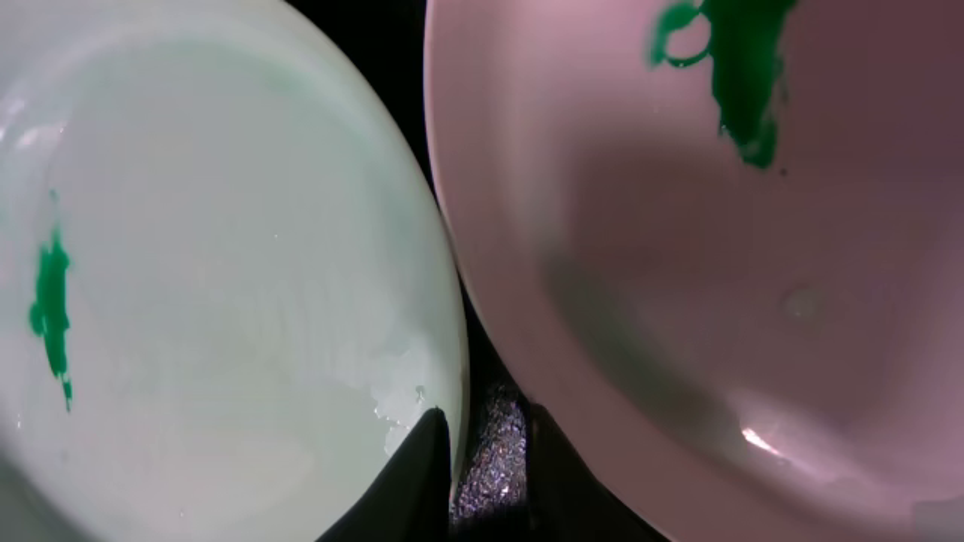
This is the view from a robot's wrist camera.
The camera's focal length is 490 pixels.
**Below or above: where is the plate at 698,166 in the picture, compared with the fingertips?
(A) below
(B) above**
B

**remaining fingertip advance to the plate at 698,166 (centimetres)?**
1.7 cm.

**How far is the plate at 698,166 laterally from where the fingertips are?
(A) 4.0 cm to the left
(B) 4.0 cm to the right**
B

